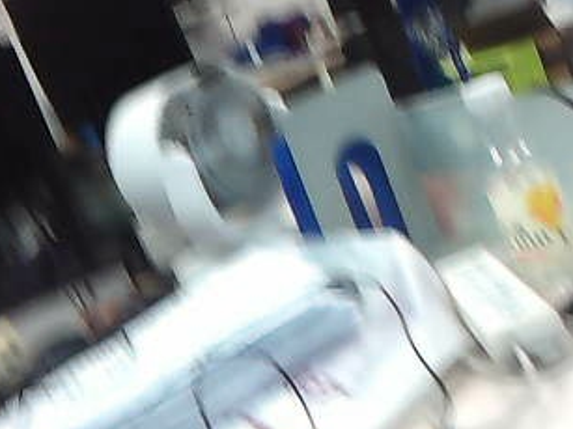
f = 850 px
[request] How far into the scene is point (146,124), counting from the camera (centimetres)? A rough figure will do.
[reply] 102 cm
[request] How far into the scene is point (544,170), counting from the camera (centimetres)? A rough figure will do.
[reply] 73 cm
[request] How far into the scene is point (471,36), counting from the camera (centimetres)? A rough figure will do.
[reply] 108 cm
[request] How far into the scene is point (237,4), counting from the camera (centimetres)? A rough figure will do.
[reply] 416 cm
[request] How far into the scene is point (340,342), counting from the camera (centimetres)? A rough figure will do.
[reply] 74 cm
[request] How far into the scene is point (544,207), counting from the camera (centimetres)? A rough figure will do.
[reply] 73 cm
